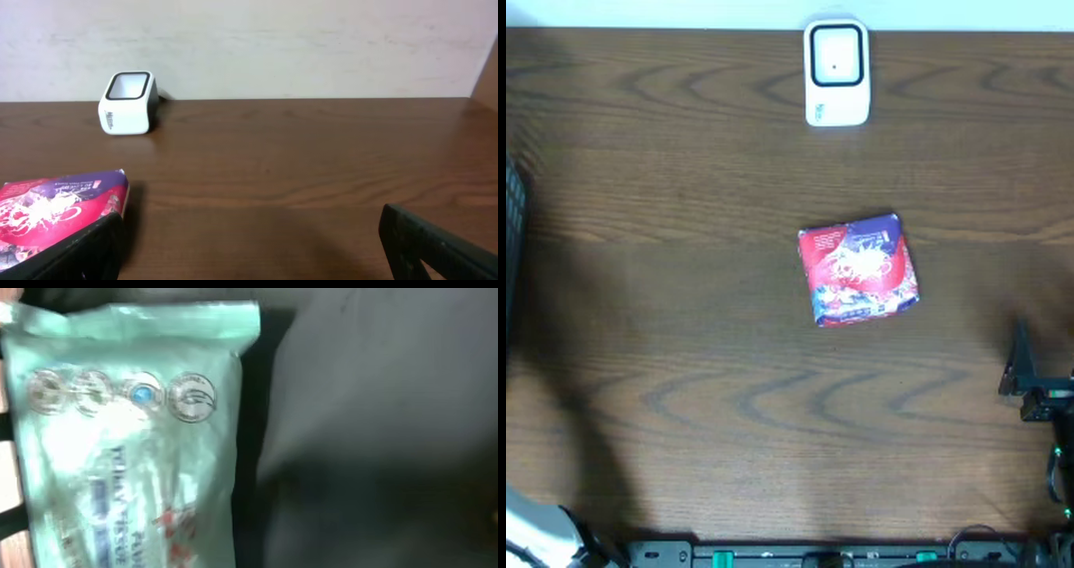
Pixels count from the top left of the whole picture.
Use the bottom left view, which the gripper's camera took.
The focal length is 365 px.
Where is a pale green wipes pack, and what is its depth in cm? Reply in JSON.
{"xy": [136, 464], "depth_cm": 10.6}
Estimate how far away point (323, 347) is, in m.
0.119
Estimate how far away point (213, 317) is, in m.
0.103
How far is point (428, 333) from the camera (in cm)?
11.2
